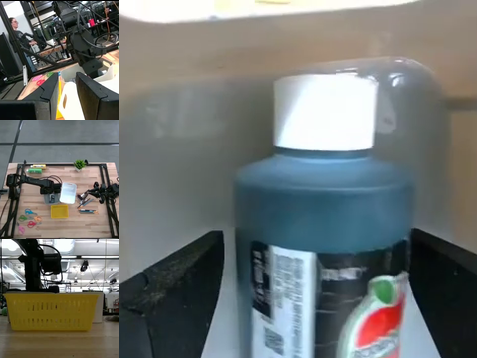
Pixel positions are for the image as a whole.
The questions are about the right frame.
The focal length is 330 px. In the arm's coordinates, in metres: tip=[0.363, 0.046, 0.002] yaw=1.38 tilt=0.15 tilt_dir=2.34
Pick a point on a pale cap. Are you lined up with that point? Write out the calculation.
Pale cap: pixel (326, 111)
Where the gripper would land: (314, 243)
Error right in the picture ≈ -0.001 m
Error up in the picture ≈ 0.043 m
Picture right, in the arm's axes = (cos(yaw), sin(yaw)) = (cos(1.38), sin(1.38)) = (0.190, 0.982)
Picture up, in the arm's axes = (-sin(yaw), cos(yaw)) = (-0.982, 0.190)
Move = error right · picture right + error up · picture up = -0.001 · (0.190, 0.982) + 0.043 · (-0.982, 0.190) = (-0.042, 0.007) m
Target = tip + move = (0.363, 0.046) + (-0.042, 0.007) = (0.321, 0.053) m
Distance to move = √((-0.042)² + 0.007²) = 0.043 m
Lined up (within 0.02 m)? 0.043 ≥ 0.02, so no
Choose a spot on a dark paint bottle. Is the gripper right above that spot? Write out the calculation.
Dark paint bottle: pixel (323, 265)
Where the gripper would land: (314, 243)
Error right in the picture ≈ -0.004 m
Error up in the picture ≈ 0.008 m, after correcting for the viewing angle (in raw pixels, the point is below the landing spot)
Picture right, in the arm's axes = (cos(yaw), sin(yaw)) = (cos(1.38), sin(1.38)) = (0.190, 0.982)
Picture up, in the arm's axes = (-sin(yaw), cos(yaw)) = (-0.982, 0.190)
Move = error right · picture right + error up · picture up = -0.004 · (0.190, 0.982) + 0.008 · (-0.982, 0.190) = (-0.009, -0.002) m
Target = tip + move = (0.363, 0.046) + (-0.009, -0.002) = (0.354, 0.044) m
Distance to move = √((-0.009)² + (-0.002)²) = 0.009 m
Lined up (within 0.02 m)? 0.009 < 0.02, so yes
